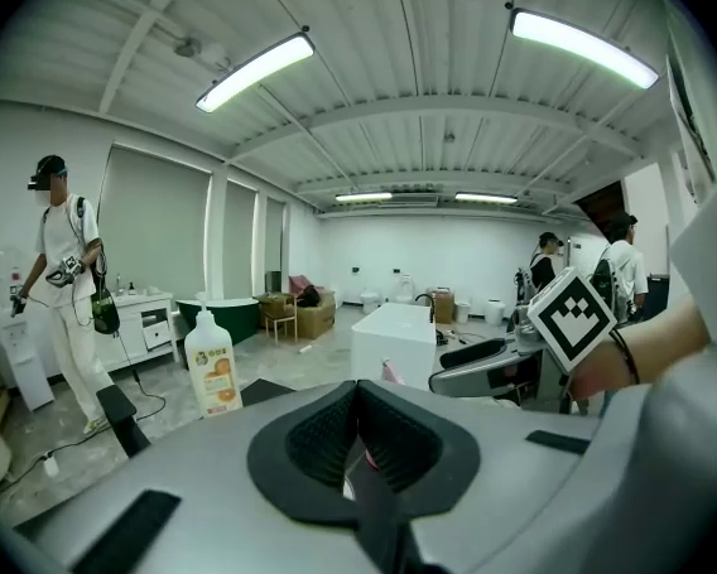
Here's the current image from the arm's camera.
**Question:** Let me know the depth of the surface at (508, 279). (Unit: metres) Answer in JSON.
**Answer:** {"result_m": 3.96}

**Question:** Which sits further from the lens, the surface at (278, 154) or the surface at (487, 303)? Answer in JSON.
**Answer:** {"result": "surface at (487, 303)"}

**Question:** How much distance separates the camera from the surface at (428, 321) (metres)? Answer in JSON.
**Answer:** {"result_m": 2.04}

